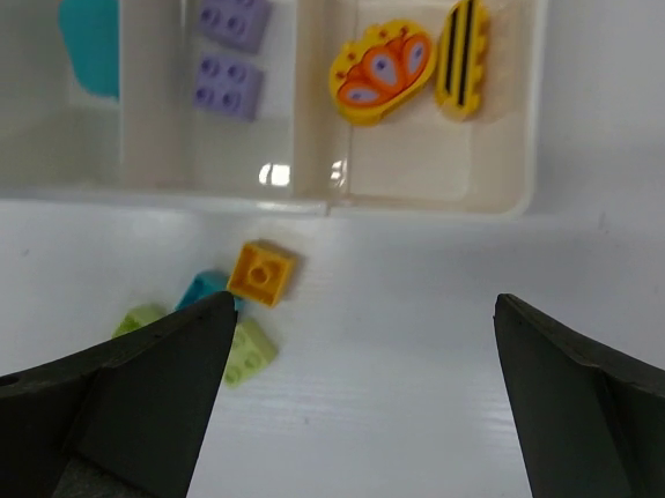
**Question:** A person stands in front of the camera, facing it. Which of their hands, left or right, is nearer to the lime green brick at (137,317)?
**Answer:** Right.

**Question:** Suppose the planner mirrors the frame horizontally. Which side, left or right, holds the three-compartment tray at (142,149)?
**Answer:** Right.

**Question:** Which direction of camera yaw, left or right, would bring the three-compartment tray at (142,149) closer to the middle of the image?
**Answer:** Left.

**Question:** Which sideways error, right or left from the camera's view, does the gripper have when the lime green brick at (137,317) is the reference?
**Answer:** Right.

